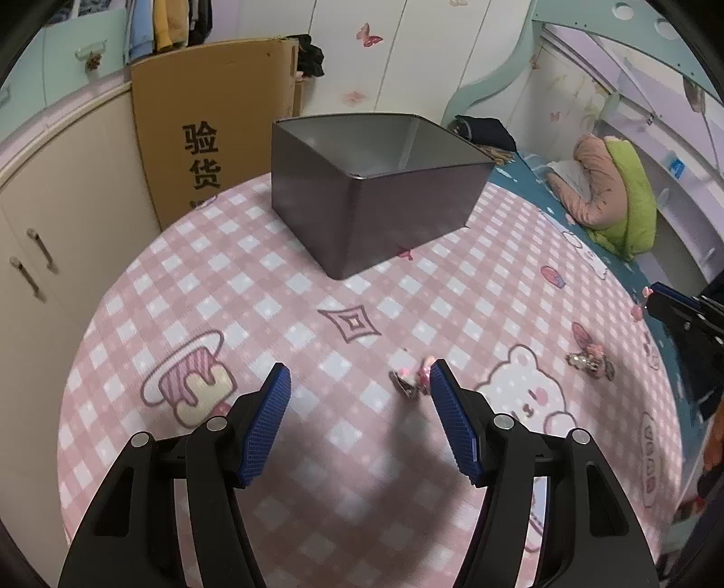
Query: Is it more than 6 cm from the camera to the open grey tin box at <376, 190>? Format: JSON
Result: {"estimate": true}
Query: How far does the cardboard box at <213, 136> sit from the open grey tin box at <376, 190> (centimeters)? A rough figure will do. Format: JSON
Result: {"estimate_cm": 73}
Query: The cardboard box at <213, 136> — depth (centimeters)? A rough figure will do. Format: JSON
Result: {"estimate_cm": 59}
